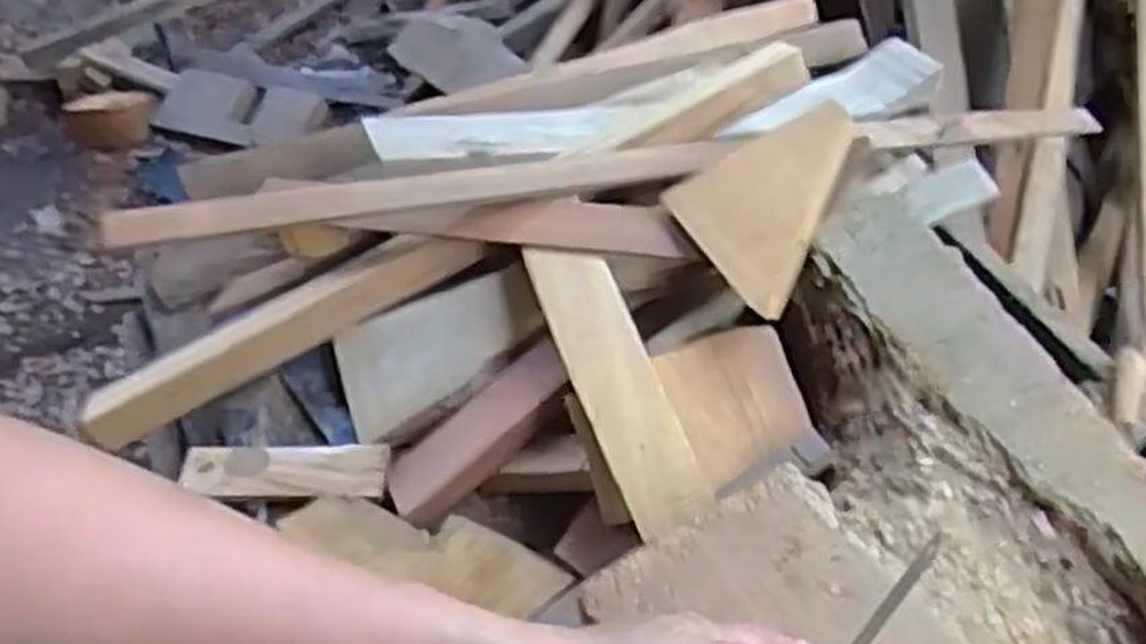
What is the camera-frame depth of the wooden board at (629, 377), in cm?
66.6
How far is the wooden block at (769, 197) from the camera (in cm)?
68.8
